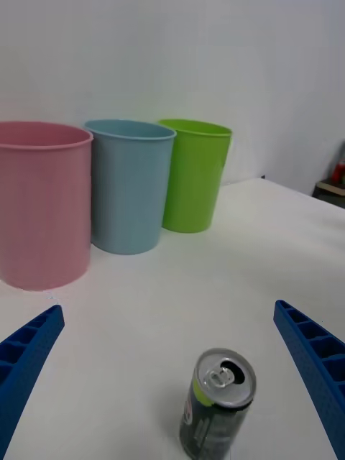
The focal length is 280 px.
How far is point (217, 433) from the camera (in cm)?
23.5
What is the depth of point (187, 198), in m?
0.605
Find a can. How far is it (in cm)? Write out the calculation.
Location: (218, 412)
Opposite edges: (186, 398), (246, 414)
Span in the image = sqrt((246 - 186)^2 + (414 - 398)^2) = 62 px
Physical span: about 5.3 cm
Depth = focal length * physical span / span in the image = 280 * 5.3 / 62 = 23.9 cm
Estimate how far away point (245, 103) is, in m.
0.824
